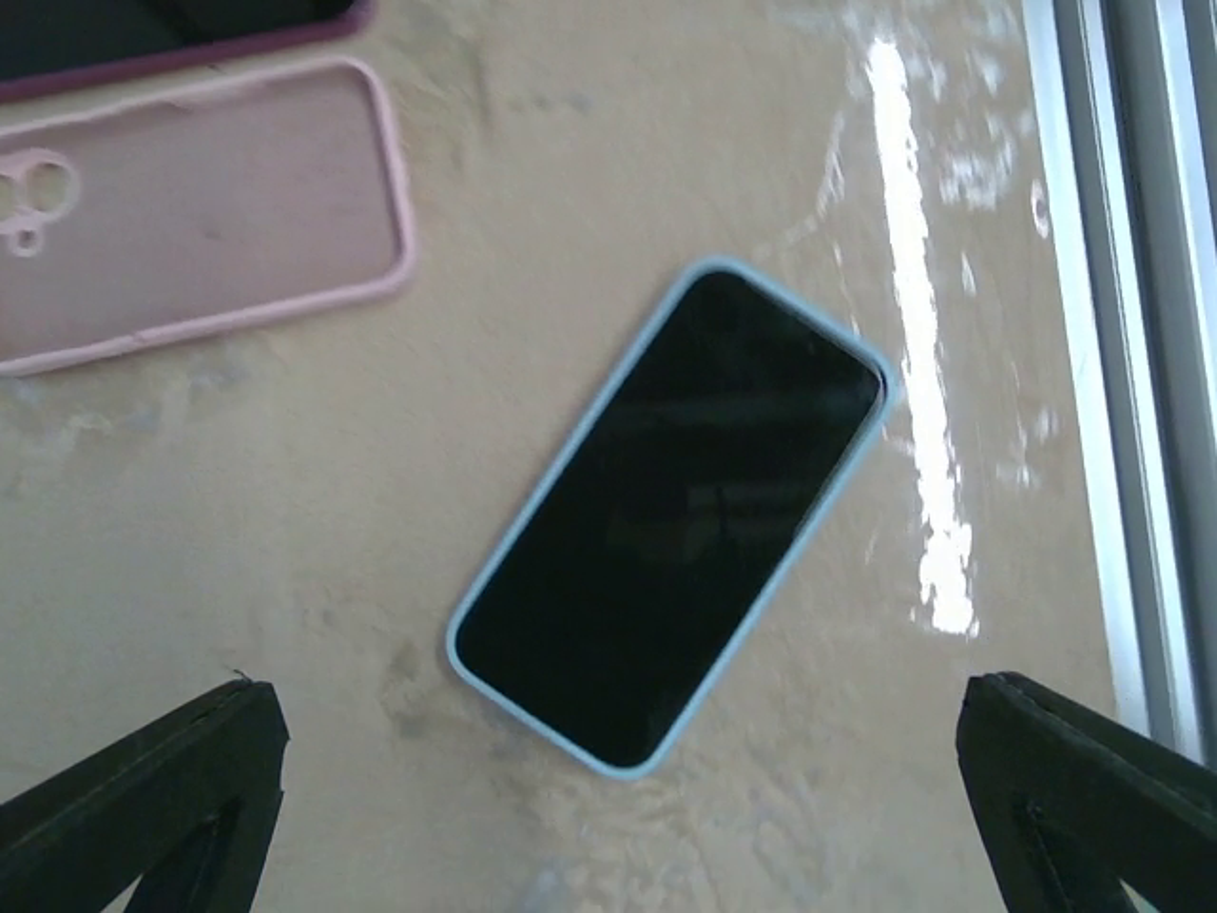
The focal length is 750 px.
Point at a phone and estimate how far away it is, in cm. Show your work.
Location: (676, 516)
Edge pixels: (529, 728), (806, 307)
Size in pixels = √((806 - 529)² + (728 - 307)²) = 504 px
Physical size ≈ 15.1 cm
Depth = focal length · physical size / size in pixels = 750 · 15.1 / 504 = 22.5 cm
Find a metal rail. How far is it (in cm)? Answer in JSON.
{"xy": [1143, 286], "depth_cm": 23.6}
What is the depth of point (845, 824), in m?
0.229
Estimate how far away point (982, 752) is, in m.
0.090
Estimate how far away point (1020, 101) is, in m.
0.237
